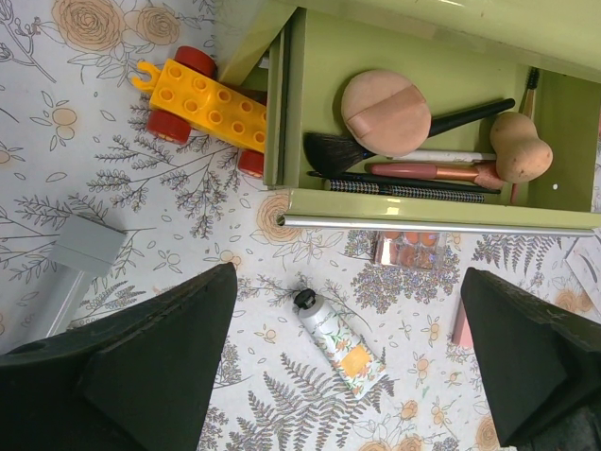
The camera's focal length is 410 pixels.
Which side of the photo, bottom or top, should a crop start from so that the cream tube at pixel (357, 365) disappears before the brush at pixel (334, 152)?
Answer:
bottom
Would the brush at pixel (334, 152) have a bigger row number than the cream tube at pixel (357, 365) in an image array where row 0 is the top?
Answer:
no
